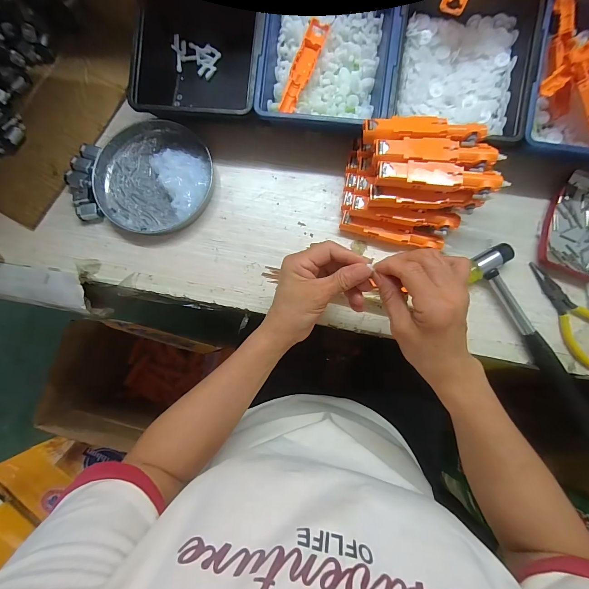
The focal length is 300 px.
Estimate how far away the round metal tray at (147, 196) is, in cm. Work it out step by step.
Edge pixels: (91, 177), (213, 177)
Real span ≈ 15.2 cm
Span in pixels = 213 − 91 = 122 px
Depth = focal length × real span / span in pixels = 300 × 15.2 / 122 = 37.4 cm
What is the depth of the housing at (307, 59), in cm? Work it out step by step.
Edge pixels: (319, 17), (280, 112)
Real span ≈ 11.8 cm
Span in pixels = √((319 − 280)² + (112 − 17)²) = 103 px
Depth = focal length × real span / span in pixels = 300 × 11.8 / 103 = 34.4 cm
